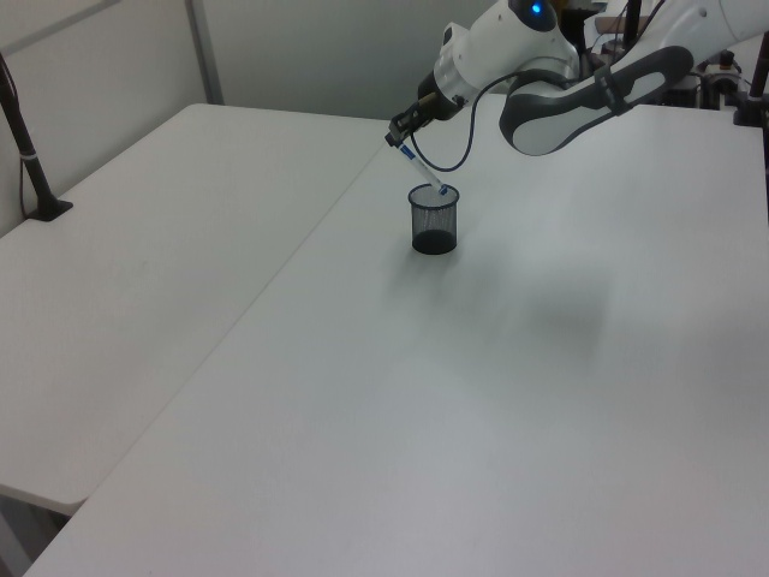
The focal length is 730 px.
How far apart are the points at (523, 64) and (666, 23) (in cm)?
20.6
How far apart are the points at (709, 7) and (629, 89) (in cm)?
12.6
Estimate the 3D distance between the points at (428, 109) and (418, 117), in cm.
2.3
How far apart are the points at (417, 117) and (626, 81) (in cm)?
34.0
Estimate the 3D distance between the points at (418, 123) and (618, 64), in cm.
35.0
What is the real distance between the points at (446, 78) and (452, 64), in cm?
2.4
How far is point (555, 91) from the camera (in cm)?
98.2
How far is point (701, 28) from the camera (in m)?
0.879
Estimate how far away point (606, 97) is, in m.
0.943
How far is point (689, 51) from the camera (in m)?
0.893
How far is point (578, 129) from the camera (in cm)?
99.0
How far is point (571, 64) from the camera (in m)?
1.028
